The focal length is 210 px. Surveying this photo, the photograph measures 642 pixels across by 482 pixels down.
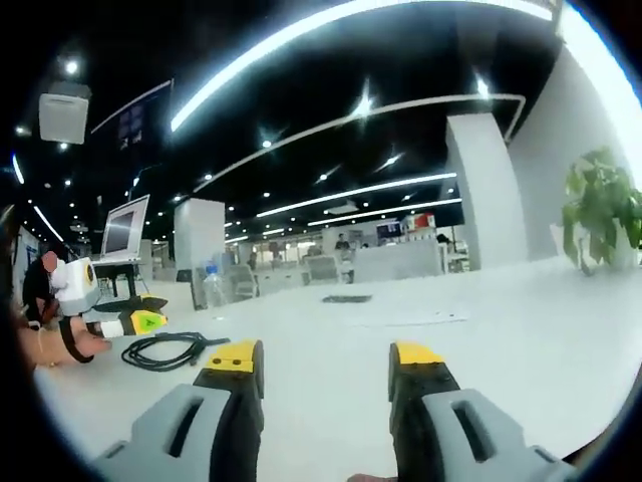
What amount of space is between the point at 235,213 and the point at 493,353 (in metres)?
5.618

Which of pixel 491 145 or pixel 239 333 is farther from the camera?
pixel 491 145

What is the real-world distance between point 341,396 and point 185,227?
4948mm

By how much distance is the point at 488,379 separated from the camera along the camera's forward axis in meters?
0.132

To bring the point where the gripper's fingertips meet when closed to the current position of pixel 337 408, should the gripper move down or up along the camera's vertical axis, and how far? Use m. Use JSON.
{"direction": "down", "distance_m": 0.095}

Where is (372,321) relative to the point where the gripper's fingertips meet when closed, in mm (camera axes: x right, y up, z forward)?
(68, -105, 271)

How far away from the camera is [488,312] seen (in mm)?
302

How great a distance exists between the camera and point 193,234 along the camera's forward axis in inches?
151.32

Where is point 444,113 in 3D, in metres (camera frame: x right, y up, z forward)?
(1.739, 1.984, 2.525)

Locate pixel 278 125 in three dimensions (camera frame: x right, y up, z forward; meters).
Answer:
(-0.804, 1.723, 2.727)

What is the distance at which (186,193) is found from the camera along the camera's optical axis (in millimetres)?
3895

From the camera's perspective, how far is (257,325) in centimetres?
42.9

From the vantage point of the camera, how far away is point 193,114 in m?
2.043

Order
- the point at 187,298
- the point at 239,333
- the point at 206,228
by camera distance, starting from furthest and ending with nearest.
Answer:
1. the point at 206,228
2. the point at 187,298
3. the point at 239,333

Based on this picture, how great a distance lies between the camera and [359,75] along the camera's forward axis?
1.936 m

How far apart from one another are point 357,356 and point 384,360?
40mm

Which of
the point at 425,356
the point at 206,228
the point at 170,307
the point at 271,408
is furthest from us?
the point at 206,228

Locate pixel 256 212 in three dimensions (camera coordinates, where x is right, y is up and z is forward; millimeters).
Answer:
(-1878, 721, 4951)

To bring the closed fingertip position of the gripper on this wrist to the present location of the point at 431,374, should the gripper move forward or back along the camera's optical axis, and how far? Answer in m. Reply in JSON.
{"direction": "back", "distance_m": 0.060}

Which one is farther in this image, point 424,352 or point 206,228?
point 206,228

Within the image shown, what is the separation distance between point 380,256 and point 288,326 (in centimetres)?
74.0

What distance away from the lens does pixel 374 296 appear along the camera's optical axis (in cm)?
65.3

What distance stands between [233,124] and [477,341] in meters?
3.363

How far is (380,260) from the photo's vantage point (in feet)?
3.488

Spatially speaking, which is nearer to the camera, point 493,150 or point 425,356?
point 425,356

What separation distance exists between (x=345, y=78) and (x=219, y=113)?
173.2 centimetres

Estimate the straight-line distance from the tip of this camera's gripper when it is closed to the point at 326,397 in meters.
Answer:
0.107
